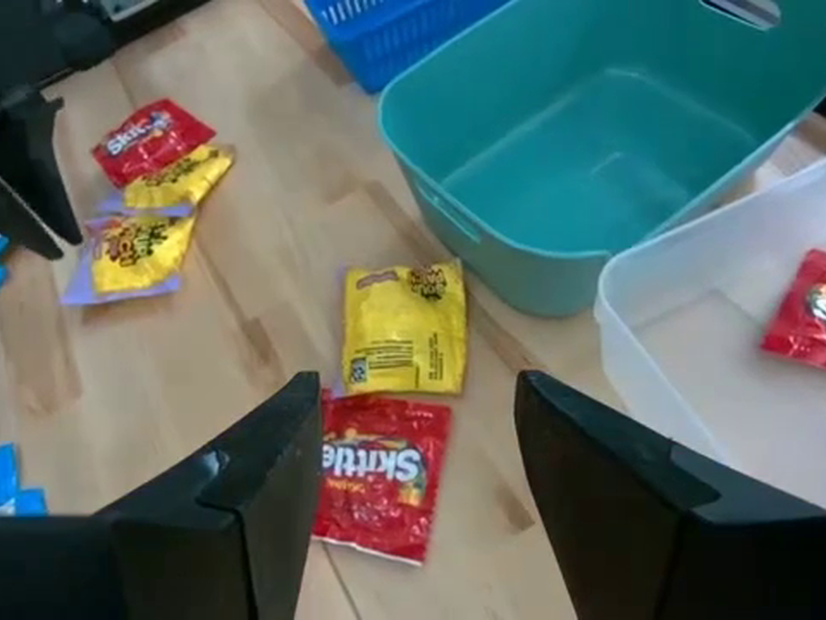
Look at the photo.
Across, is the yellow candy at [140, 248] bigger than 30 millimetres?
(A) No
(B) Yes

B

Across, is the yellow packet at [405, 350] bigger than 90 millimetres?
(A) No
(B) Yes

A

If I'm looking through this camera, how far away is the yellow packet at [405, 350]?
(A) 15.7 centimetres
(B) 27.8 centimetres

B

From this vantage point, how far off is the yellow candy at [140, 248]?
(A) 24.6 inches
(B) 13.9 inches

B

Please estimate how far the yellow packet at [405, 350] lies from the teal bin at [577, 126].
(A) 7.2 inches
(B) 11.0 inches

A

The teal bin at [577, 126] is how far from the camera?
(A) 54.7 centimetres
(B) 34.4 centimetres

B

